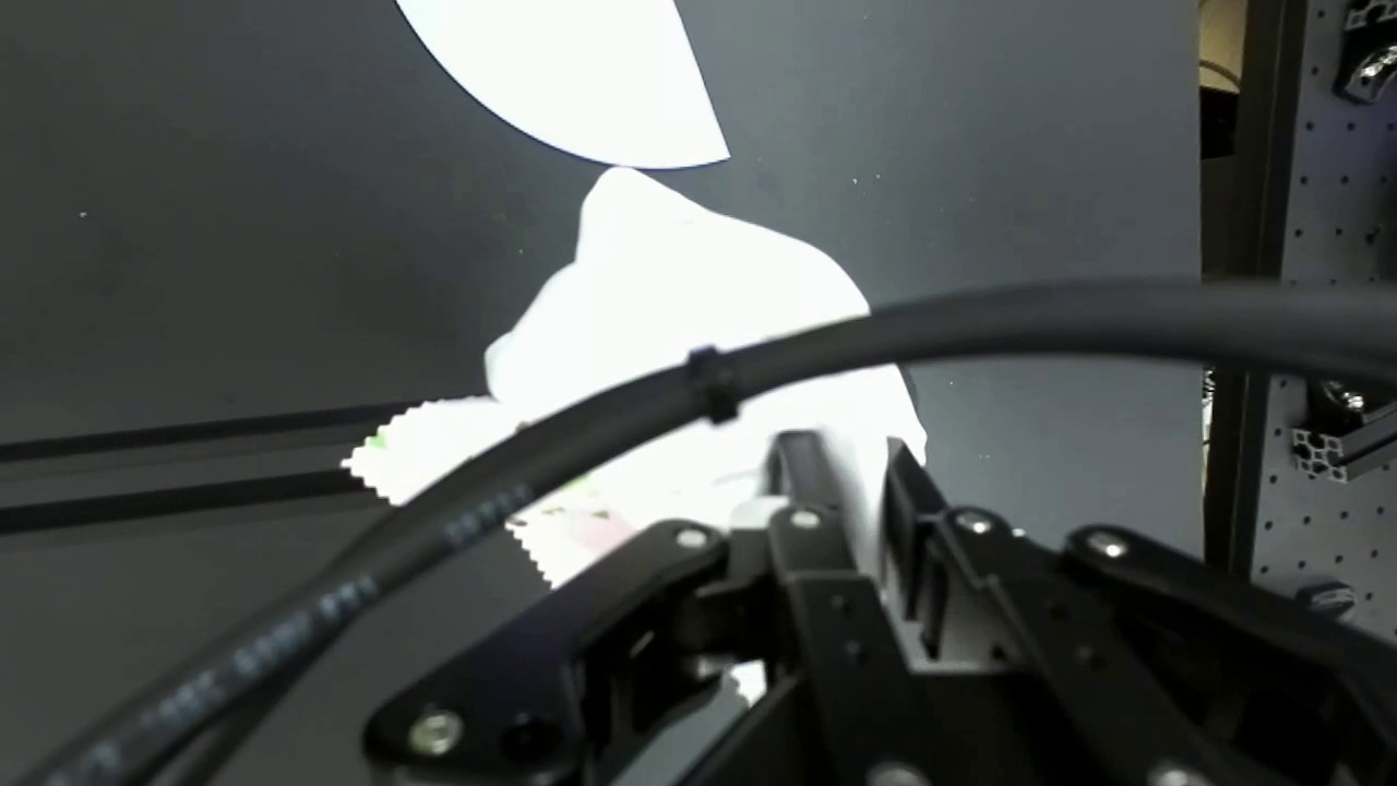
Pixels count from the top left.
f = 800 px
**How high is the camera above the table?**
16in

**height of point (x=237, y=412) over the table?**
0in

